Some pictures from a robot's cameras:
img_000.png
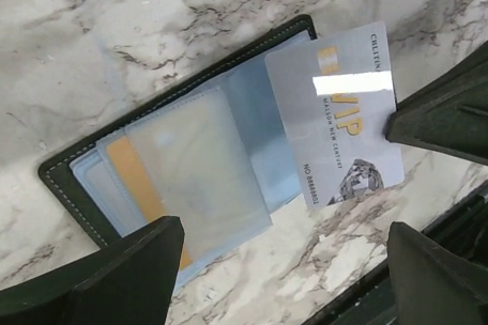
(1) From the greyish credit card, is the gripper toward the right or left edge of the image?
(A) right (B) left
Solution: B
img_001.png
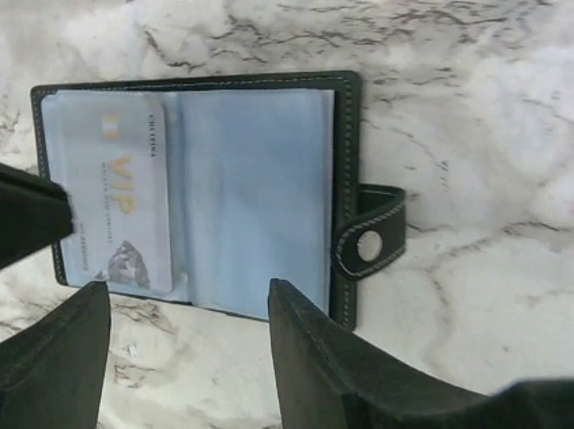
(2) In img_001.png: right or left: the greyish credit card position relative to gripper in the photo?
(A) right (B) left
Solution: B
